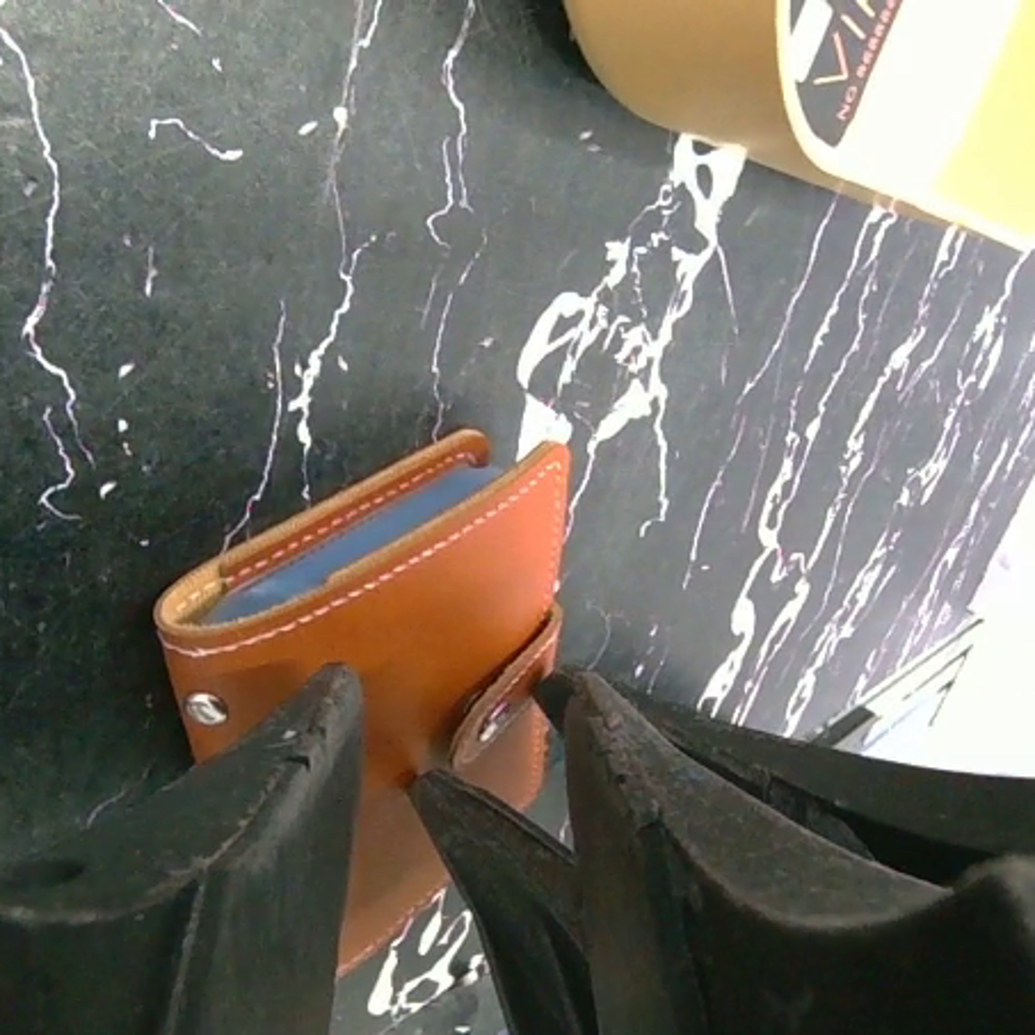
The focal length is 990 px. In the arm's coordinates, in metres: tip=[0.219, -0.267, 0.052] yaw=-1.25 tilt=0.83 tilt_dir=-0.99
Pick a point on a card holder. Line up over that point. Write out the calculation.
Card holder: at (403, 620)
Where the gripper would land: (382, 623)
Gap right in the picture ≈ 0.003 m
Gap up in the picture ≈ -0.002 m
Picture right, in the arm's axes = (cos(yaw), sin(yaw)) = (cos(-1.25), sin(-1.25)) = (0.315, -0.949)
Picture up, in the arm's axes = (-sin(yaw), cos(yaw)) = (0.949, 0.315)
Move = gap right * picture right + gap up * picture up = 0.003 * (0.315, -0.949) + (-0.002) * (0.949, 0.315) = (-0.001, -0.003) m
Goal = tip + move = (0.219, -0.267) + (-0.001, -0.003) = (0.218, -0.270) m
Length of the move = sqrt((-0.001)^2 + (-0.003)^2) = 0.003 m
Lined up before the move (within 0.02 m)? 0.003 < 0.02, so yes
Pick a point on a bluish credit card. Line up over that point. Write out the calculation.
Bluish credit card: at (352, 542)
Where the gripper would land: (382, 623)
Gap right in the picture ≈ 0.004 m
Gap up in the picture ≈ 0.008 m
Picture right, in the arm's axes = (cos(yaw), sin(yaw)) = (cos(-1.25), sin(-1.25)) = (0.315, -0.949)
Picture up, in the arm's axes = (-sin(yaw), cos(yaw)) = (0.949, 0.315)
Move = gap right * picture right + gap up * picture up = 0.004 * (0.315, -0.949) + 0.008 * (0.949, 0.315) = (0.009, -0.001) m
Goal = tip + move = (0.219, -0.267) + (0.009, -0.001) = (0.228, -0.268) m
Length of the move = sqrt(0.009^2 + (-0.001)^2) = 0.009 m
Lined up before the move (within 0.02 m)? 0.009 < 0.02, so yes
